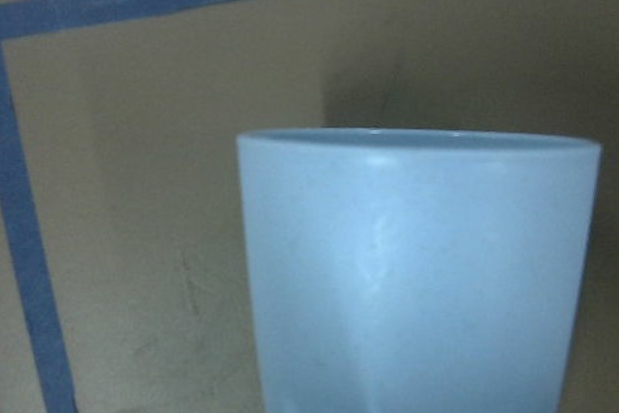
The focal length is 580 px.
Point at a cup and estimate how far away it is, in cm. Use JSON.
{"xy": [417, 255], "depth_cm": 9.9}
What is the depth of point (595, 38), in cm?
16.8
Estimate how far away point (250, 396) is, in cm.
18.0
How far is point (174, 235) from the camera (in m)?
0.172
